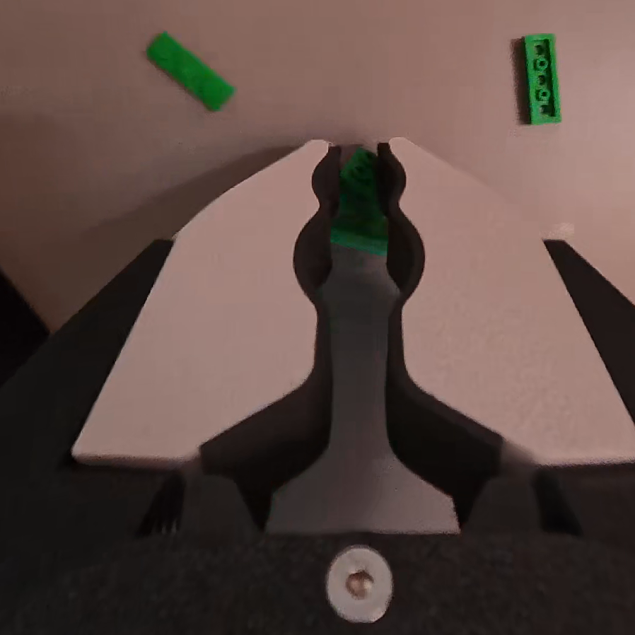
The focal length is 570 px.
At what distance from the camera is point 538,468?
0.067 m

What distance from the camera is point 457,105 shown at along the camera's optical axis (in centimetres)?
14.5

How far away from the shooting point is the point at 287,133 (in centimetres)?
14.9

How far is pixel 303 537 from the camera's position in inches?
2.33

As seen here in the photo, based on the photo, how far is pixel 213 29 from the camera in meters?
0.142

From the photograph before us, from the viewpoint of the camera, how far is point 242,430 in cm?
7.2

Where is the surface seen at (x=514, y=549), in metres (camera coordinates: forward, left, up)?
(0.057, -0.018, -0.020)

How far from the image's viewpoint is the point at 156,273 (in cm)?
9.1

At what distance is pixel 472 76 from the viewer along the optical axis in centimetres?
14.2

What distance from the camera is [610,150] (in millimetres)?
146
